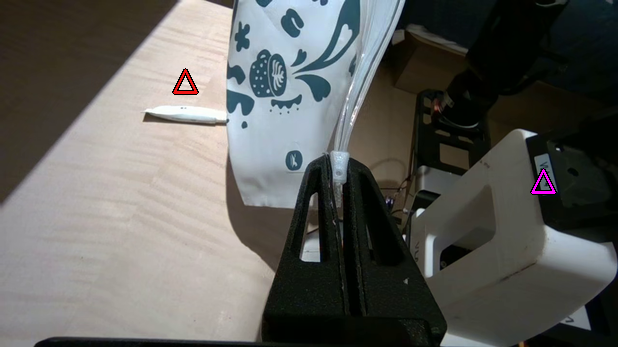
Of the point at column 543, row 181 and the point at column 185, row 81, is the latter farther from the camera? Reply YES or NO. YES
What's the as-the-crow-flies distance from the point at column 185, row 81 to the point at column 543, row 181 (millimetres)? 332
